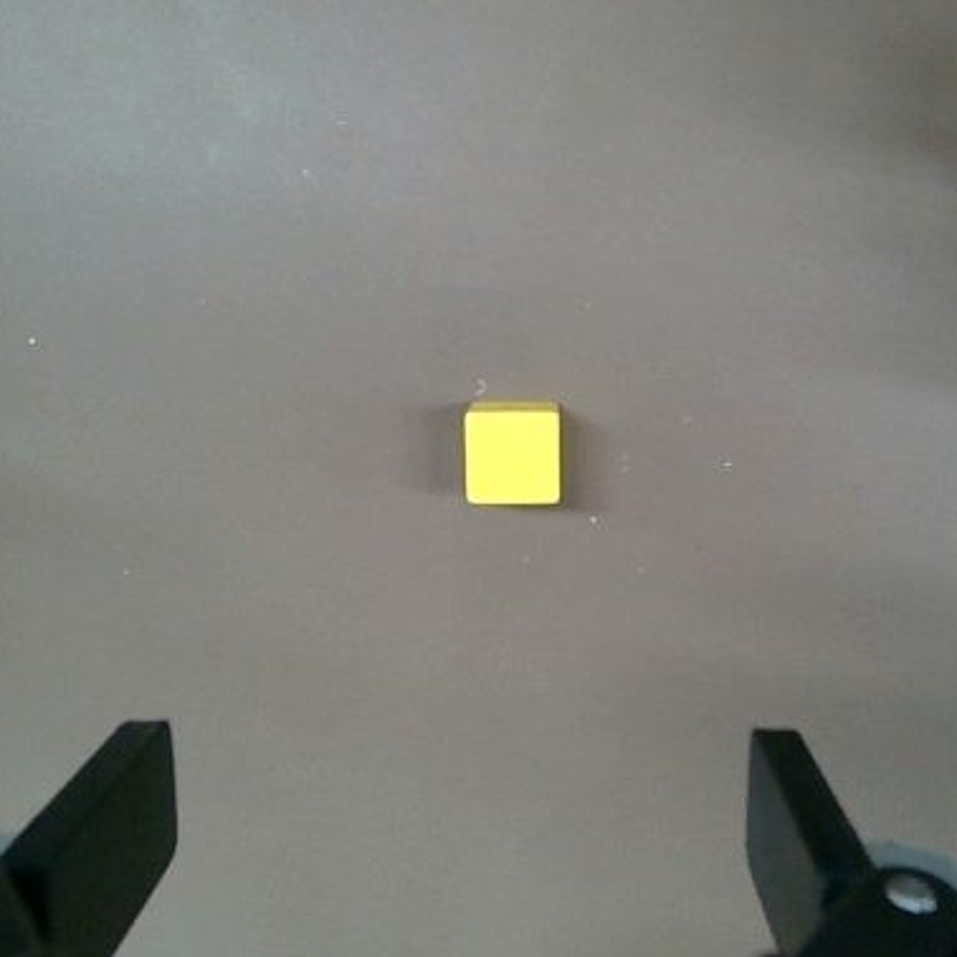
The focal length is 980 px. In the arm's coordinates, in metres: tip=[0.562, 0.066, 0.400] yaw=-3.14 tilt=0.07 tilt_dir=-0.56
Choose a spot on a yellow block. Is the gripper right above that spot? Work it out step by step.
Yellow block: at (515, 436)
Spot straight below the gripper: (546, 456)
Error right in the picture ≈ -0.016 m
Error up in the picture ≈ 0.011 m
Picture right, in the arm's axes = (cos(yaw), sin(yaw)) = (cos(-3.14), sin(-3.14)) = (-1.000, -0.002)
Picture up, in the arm's axes = (-sin(yaw), cos(yaw)) = (0.002, -1.000)
Move = error right * picture right + error up * picture up = -0.016 * (-1.000, -0.002) + 0.011 * (0.002, -1.000) = (0.016, -0.011) m
New position = tip + move = (0.562, 0.066) + (0.016, -0.011) = (0.578, 0.055) m
Length of the move = sqrt(0.016^2 + (-0.011)^2) = 0.019 m
Lined up (within 0.02 m)? 0.019 < 0.02, so yes
